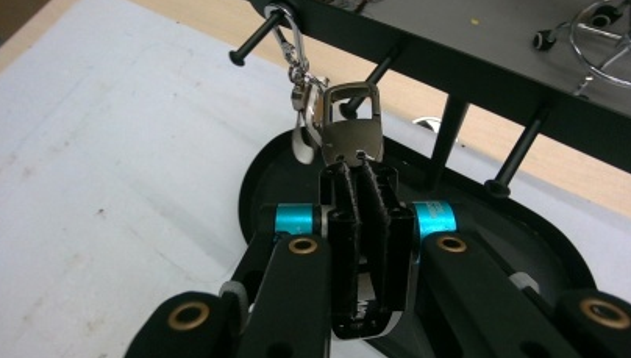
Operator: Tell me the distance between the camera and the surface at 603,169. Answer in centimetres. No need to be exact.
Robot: 30
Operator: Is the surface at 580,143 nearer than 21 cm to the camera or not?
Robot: Yep
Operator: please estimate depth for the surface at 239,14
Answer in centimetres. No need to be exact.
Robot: 46
